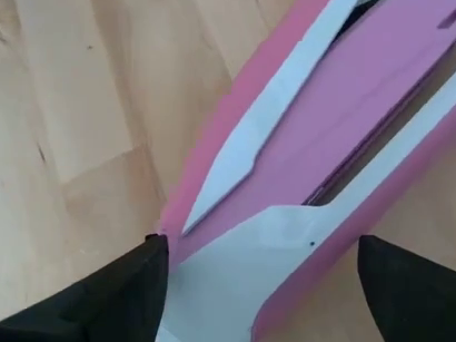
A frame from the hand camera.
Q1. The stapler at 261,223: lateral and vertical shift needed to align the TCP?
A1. 0.2cm to the left, 1.0cm up

